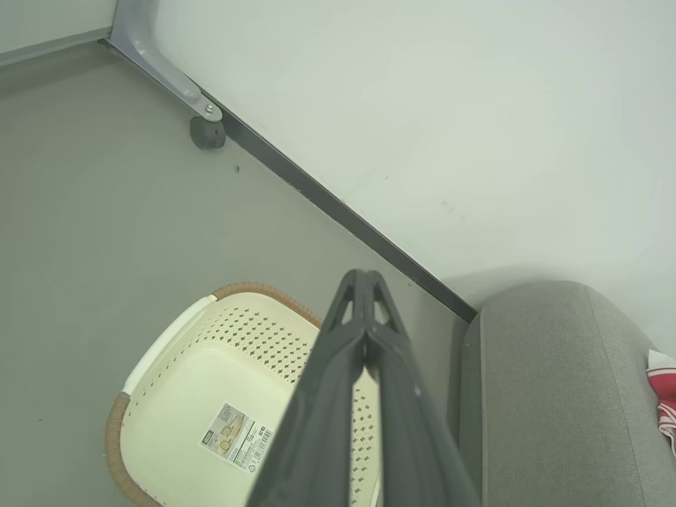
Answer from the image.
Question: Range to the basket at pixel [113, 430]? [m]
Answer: The basket at pixel [113, 430] sits about 0.282 m away.

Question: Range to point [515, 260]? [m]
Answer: Point [515, 260] sits about 0.723 m away.

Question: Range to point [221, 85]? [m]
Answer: Point [221, 85] sits about 0.655 m away.

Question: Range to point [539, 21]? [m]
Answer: Point [539, 21] sits about 0.457 m away.

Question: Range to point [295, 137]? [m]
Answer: Point [295, 137] sits about 0.682 m away.

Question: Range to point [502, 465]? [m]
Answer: Point [502, 465] sits about 0.509 m away.

